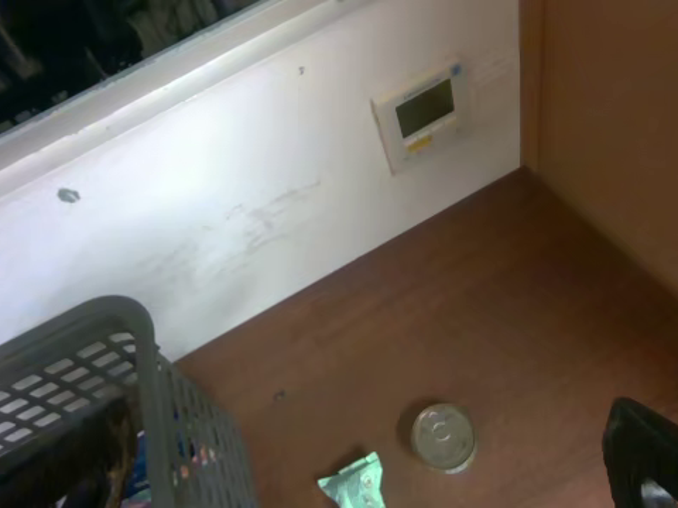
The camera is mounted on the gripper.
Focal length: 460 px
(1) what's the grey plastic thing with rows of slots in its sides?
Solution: a basket
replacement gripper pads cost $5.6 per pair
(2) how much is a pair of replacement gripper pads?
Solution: $5.6
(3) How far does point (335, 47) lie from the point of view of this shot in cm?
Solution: 48.1 centimetres
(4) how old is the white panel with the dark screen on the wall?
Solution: can't tell from the photo
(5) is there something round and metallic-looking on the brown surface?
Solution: Yes, a round metallic-looking item is sitting on it.
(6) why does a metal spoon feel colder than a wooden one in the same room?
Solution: Metal conducts heat away from your hand faster than wood does.
